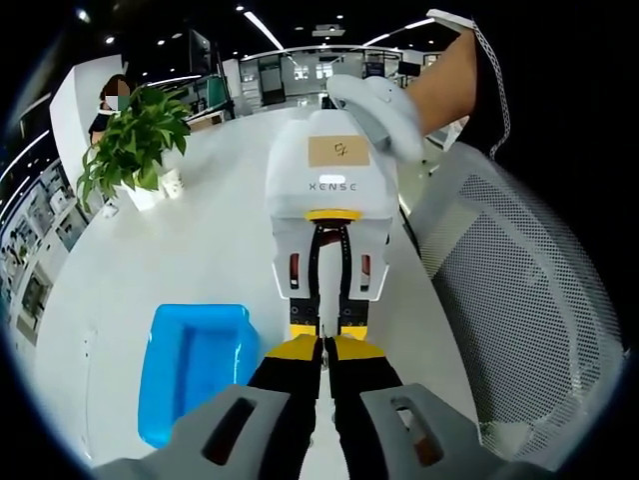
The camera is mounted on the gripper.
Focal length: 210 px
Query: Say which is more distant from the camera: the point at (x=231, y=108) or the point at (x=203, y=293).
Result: the point at (x=231, y=108)
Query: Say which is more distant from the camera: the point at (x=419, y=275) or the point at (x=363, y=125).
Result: the point at (x=419, y=275)
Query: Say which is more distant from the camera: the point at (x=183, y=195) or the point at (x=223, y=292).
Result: the point at (x=183, y=195)
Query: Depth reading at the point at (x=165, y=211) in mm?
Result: around 427 millimetres
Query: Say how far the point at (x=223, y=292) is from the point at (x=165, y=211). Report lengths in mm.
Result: around 353 millimetres
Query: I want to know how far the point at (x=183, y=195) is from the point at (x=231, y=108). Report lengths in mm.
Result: around 1336 millimetres
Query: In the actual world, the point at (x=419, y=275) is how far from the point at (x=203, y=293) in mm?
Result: around 296 millimetres
